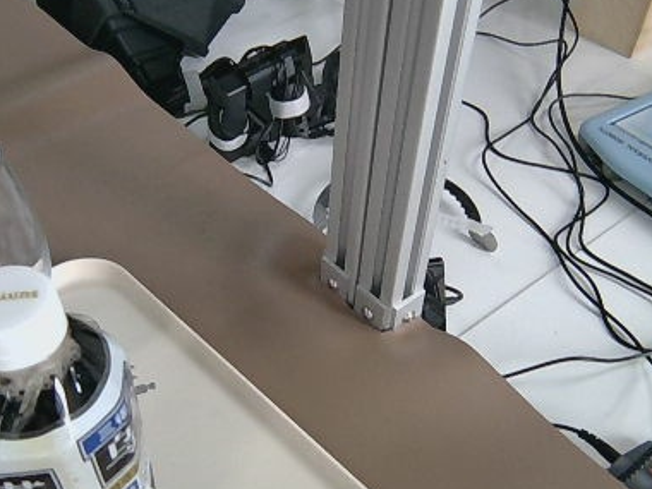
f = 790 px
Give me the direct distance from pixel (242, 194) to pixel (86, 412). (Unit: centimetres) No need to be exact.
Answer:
Roughly 28 centimetres
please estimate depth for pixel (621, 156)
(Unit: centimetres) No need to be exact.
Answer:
Roughly 77 centimetres
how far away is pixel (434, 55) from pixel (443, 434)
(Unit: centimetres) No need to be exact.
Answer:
Roughly 19 centimetres
